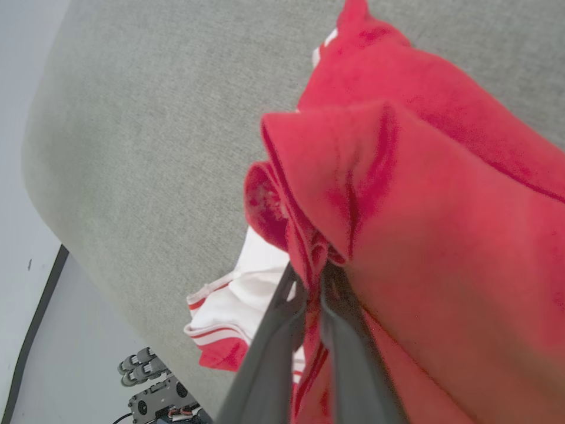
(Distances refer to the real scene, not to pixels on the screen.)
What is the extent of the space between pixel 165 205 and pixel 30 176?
0.860 feet

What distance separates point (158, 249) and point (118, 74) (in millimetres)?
164

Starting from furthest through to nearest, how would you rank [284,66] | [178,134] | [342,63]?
1. [178,134]
2. [284,66]
3. [342,63]

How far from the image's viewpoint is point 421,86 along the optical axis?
0.381ft

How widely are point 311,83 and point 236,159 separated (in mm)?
63

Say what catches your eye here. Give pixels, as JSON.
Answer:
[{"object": "garment", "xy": [460, 235]}]

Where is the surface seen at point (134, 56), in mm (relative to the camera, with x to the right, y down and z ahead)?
(-126, -132, 254)

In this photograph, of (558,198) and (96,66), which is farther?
(96,66)

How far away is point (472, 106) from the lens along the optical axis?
0.107 m

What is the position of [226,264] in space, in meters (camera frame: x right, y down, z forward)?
(-0.035, 0.032, 0.184)

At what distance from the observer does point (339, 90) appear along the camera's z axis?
0.136m

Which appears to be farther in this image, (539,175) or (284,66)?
(284,66)

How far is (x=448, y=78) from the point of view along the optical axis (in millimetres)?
114

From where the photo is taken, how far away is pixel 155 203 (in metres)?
0.224

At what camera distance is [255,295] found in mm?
149

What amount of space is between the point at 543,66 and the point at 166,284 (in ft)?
0.812

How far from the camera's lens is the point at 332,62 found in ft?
0.466

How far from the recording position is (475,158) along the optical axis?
99mm
